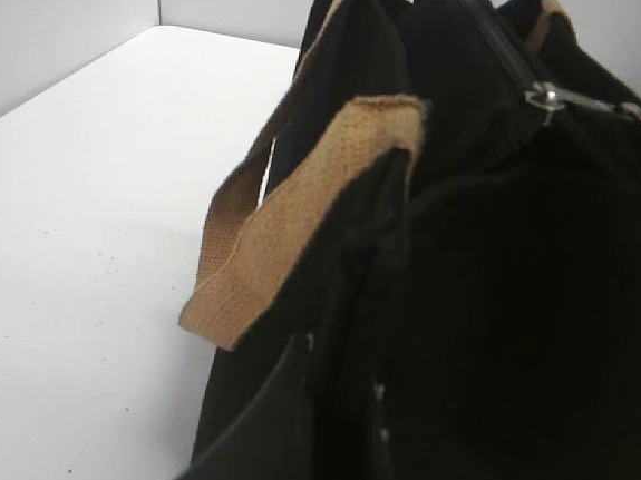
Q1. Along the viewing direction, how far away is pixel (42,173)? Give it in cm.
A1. I'd say 41 centimeters.

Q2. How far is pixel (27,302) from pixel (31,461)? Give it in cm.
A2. About 10 centimeters, straight-line.

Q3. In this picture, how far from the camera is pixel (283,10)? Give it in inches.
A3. 27 inches, roughly.

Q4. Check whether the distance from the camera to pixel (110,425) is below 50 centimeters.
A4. yes

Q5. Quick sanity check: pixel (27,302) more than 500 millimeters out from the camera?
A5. no

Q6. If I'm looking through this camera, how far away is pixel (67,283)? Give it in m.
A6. Estimated at 0.32 meters.

